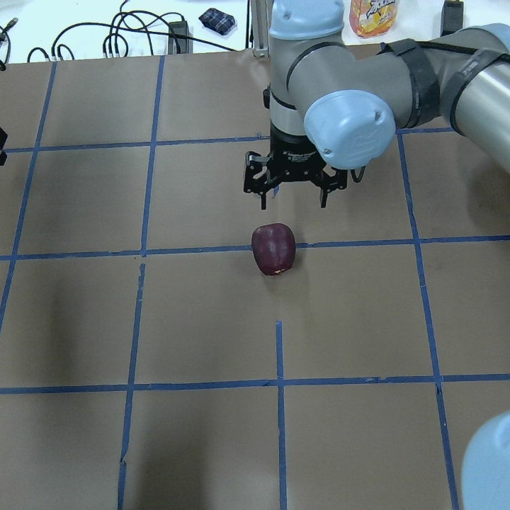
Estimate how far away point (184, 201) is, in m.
0.938
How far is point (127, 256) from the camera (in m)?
0.897
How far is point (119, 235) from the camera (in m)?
0.910
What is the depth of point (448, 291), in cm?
83.4
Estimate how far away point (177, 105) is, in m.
1.035
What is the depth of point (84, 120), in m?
1.034
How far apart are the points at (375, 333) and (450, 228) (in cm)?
24.1
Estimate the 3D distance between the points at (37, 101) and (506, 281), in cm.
99.0
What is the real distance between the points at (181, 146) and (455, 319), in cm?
60.3
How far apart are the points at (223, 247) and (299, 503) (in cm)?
43.3
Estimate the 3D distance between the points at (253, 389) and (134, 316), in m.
0.240
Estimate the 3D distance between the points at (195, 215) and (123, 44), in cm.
54.5
